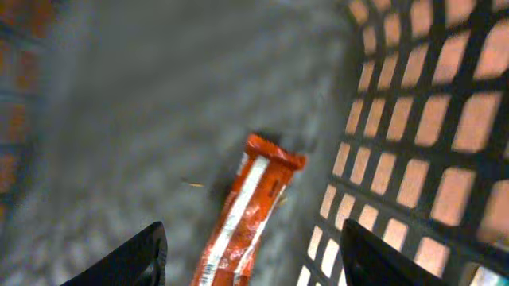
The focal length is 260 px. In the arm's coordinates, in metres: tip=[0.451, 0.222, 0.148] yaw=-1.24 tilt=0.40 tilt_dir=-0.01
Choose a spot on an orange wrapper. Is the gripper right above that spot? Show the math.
Orange wrapper: at (269, 165)
Where the gripper would land: (233, 170)
Error right in the image ≈ 0.029 m
Error up in the image ≈ 0.006 m
Image right, in the arm's axes = (cos(yaw), sin(yaw)) = (cos(-1.24), sin(-1.24)) = (0.325, -0.946)
Image up, in the arm's axes = (-sin(yaw), cos(yaw)) = (0.946, 0.325)
Move = error right × image right + error up × image up = 0.029 × (0.325, -0.946) + 0.006 × (0.946, 0.325) = (0.015, -0.025) m
New position = tip + move = (0.451, 0.222) + (0.015, -0.025) = (0.466, 0.197) m
Distance to move = √(0.015² + (-0.025)²) = 0.029 m
Lined up (within 0.02 m)? 0.029 ≥ 0.02, so no
